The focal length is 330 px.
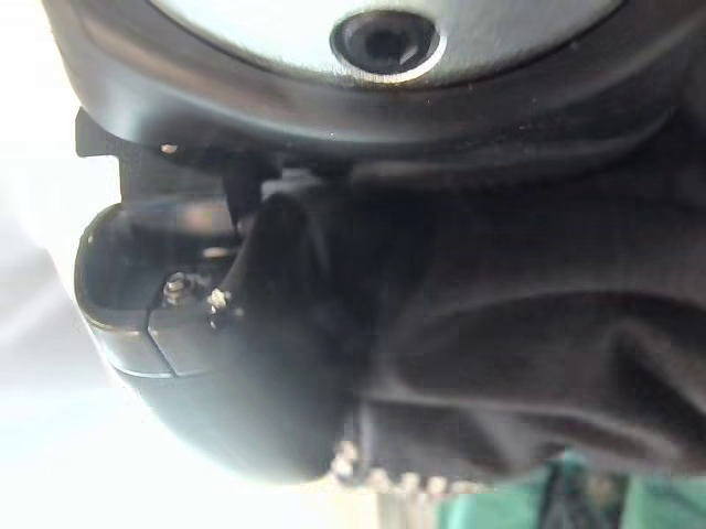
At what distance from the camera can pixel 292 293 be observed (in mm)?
65

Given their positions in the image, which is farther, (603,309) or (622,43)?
(603,309)

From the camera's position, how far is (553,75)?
0.050m

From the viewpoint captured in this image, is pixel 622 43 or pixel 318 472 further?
pixel 318 472

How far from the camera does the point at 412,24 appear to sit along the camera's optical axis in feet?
0.146

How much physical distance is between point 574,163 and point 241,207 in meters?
0.063

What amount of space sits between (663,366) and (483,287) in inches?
1.64

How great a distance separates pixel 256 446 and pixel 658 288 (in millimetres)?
86

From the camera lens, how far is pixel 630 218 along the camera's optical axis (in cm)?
6.6

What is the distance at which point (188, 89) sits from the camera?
0.154ft

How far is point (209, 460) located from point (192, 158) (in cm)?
6.1

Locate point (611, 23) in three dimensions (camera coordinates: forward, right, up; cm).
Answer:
(4.4, 3.4, 3.3)

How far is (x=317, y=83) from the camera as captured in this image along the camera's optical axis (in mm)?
51

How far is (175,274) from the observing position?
2.42 inches

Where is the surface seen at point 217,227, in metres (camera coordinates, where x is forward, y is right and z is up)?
(0.061, -0.026, 0.008)

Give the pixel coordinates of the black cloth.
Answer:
(519, 330)

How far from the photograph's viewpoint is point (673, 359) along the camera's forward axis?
0.069 m
